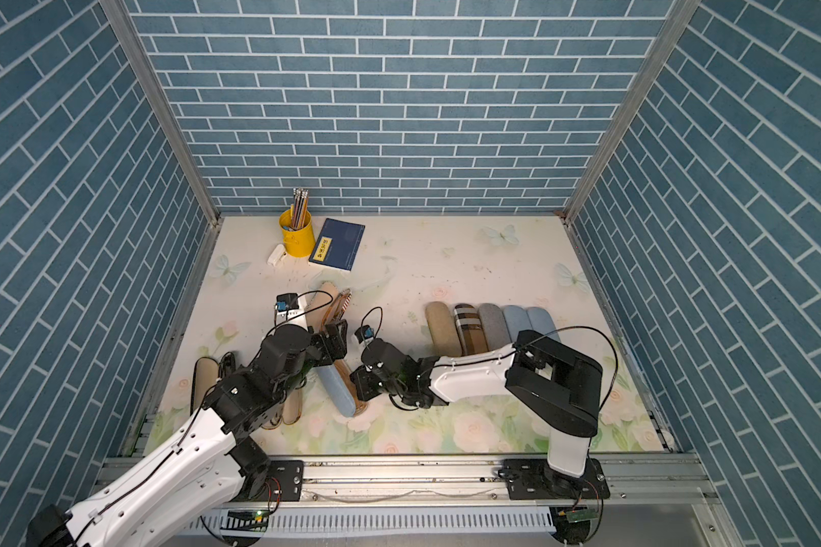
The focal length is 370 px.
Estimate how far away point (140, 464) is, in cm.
46.5
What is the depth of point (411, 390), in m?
0.673
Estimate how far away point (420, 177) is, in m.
1.154
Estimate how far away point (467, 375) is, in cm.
57.6
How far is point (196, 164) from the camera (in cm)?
110.6
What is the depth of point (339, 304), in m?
1.009
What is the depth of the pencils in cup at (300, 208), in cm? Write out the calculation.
Endpoints: (299, 228), (301, 187)
Actual size ≈ 11.9 cm
Size in the image = √((301 − 299)² + (228 − 187)²) = 41 px
Depth = focal length × actual size ÷ size in the image = 370 × 11.9 ÷ 41 = 107.4 cm
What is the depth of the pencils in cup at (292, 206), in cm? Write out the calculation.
Endpoints: (291, 225), (293, 187)
Actual size ≈ 10.9 cm
Size in the image = √((293 − 291)² + (225 − 187)²) = 38 px
Depth = focal length × actual size ÷ size in the image = 370 × 10.9 ÷ 38 = 106.1 cm
